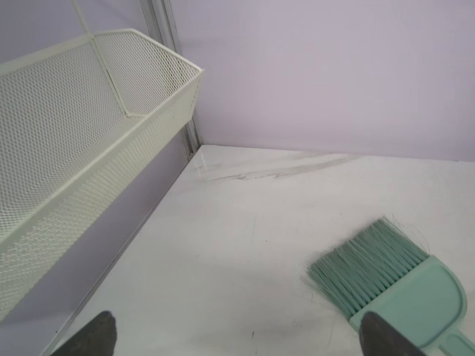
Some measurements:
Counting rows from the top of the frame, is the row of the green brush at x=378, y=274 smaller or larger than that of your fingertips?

smaller

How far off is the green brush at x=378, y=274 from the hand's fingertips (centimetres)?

22.2

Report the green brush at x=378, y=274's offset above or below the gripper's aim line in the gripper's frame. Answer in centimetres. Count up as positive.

-10.6

